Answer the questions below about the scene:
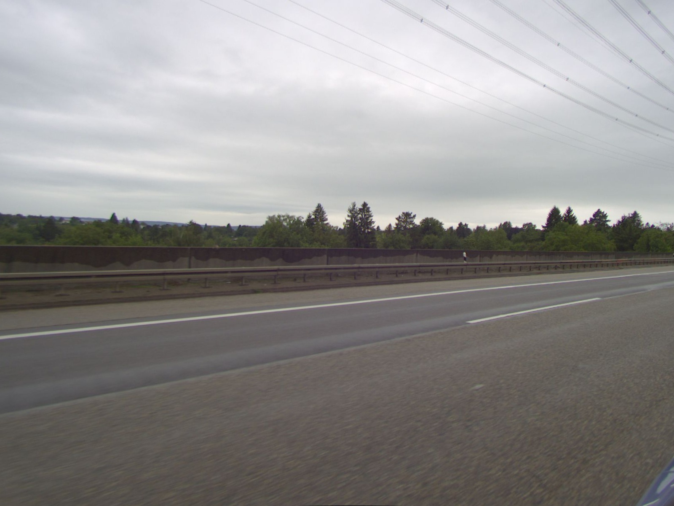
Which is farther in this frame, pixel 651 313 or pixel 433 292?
pixel 433 292

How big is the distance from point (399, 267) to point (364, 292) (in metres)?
6.09

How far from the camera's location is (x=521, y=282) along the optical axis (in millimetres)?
18207

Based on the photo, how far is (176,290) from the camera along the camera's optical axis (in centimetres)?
1321

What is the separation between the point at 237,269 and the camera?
14.5 meters

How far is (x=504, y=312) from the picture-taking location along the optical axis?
9.44m

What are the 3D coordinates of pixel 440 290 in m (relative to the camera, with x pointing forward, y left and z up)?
(14.18, -3.55, -1.24)

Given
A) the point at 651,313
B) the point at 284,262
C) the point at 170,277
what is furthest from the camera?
the point at 284,262

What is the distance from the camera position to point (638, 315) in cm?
920

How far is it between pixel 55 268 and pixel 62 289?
0.62m

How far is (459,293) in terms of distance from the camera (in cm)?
1347

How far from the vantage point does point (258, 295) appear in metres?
12.9

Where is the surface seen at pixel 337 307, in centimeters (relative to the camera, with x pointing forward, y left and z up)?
(1038, -2, -130)

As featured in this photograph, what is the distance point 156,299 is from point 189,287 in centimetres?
162

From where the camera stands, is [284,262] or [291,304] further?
[284,262]

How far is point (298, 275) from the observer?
17.5m

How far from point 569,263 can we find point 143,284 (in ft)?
105

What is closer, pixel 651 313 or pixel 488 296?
pixel 651 313

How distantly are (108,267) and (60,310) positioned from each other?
11.6 ft

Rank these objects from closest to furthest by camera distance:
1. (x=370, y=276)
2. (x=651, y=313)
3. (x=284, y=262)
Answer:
(x=651, y=313) → (x=284, y=262) → (x=370, y=276)

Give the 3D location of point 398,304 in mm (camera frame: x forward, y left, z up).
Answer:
(11014, -1627, -1298)

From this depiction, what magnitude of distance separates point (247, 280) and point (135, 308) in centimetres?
587

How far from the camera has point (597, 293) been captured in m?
13.8
